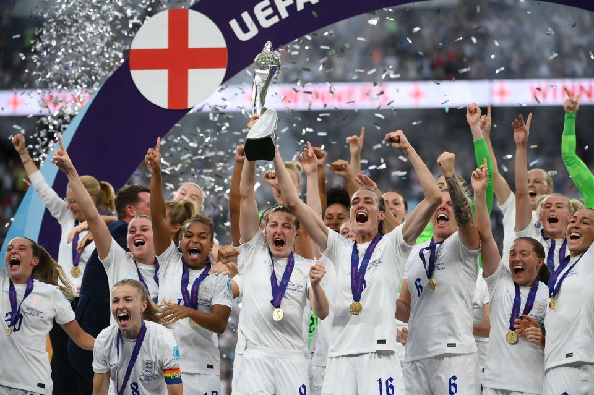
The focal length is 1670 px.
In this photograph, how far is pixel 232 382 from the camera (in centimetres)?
1096

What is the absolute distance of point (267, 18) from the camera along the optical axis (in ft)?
49.0

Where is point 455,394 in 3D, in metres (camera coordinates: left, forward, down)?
(-1.01, 10.61, 1.25)

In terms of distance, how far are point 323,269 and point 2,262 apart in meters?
5.88

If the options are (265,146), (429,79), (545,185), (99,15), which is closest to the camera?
(265,146)

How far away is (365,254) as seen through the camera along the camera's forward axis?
10641 millimetres

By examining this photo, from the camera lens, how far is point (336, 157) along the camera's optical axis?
27687 mm

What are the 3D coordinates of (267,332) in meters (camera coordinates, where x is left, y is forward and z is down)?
(0.19, 10.78, 0.87)

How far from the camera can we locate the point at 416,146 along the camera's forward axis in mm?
28031

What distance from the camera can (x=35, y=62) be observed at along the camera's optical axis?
58.2 ft

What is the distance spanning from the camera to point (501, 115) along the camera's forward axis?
29297mm

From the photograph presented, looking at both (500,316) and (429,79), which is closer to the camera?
(500,316)

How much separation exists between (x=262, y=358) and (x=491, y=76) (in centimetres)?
1866

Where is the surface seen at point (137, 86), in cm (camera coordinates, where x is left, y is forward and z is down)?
(143, 1493, -100)

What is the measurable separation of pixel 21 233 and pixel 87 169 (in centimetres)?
97

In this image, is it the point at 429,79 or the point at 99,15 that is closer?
the point at 99,15

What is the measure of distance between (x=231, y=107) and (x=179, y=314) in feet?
52.0

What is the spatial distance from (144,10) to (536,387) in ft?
34.5

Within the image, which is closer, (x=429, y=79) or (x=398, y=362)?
(x=398, y=362)

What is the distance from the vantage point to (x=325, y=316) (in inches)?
416

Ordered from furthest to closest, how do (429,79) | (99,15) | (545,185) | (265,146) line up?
(429,79) → (99,15) → (545,185) → (265,146)

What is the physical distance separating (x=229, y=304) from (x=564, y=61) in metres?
18.5

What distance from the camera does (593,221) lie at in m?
10.9
